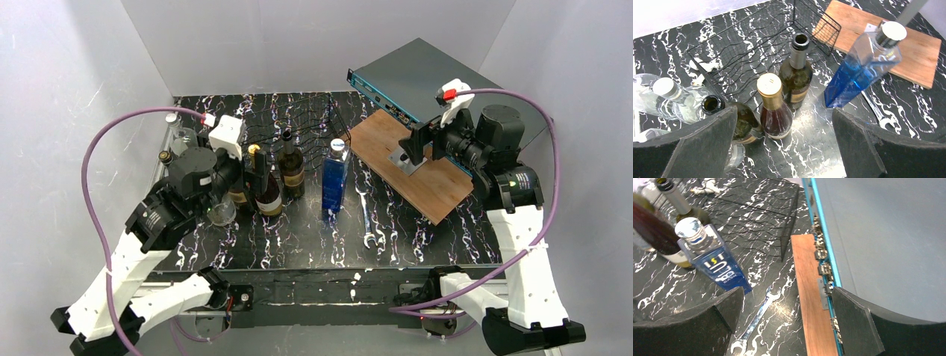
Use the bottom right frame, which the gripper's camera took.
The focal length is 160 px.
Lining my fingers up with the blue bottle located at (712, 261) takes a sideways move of 12.7 cm to the left.
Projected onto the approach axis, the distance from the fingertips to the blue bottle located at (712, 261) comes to 10.1 cm.
